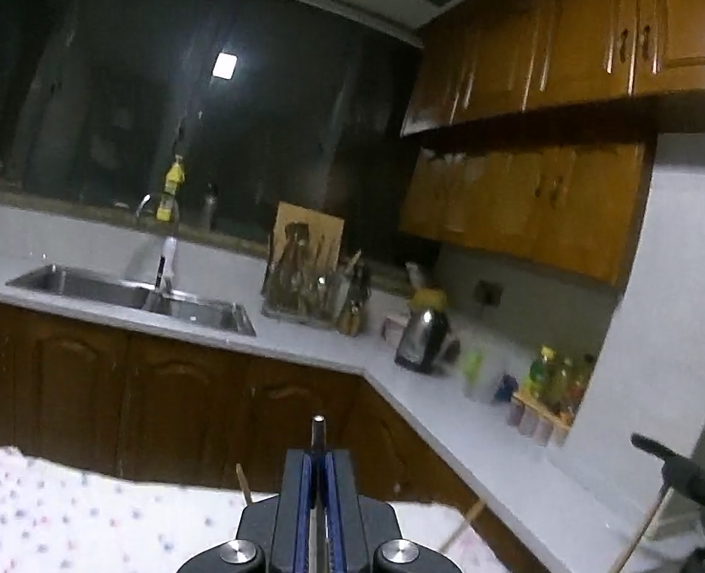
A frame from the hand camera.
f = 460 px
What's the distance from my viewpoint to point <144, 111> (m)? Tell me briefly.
Around 1.72 m.
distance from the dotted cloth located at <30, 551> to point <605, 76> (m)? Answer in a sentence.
It comes to 1.42 m.
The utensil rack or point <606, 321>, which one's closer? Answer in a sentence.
The nearer one is point <606, 321>.
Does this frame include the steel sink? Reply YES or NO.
YES
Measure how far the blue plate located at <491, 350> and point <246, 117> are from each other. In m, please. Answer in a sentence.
This image doesn't seem to have a blue plate in it.
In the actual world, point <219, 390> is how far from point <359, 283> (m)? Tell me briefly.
~0.74 m
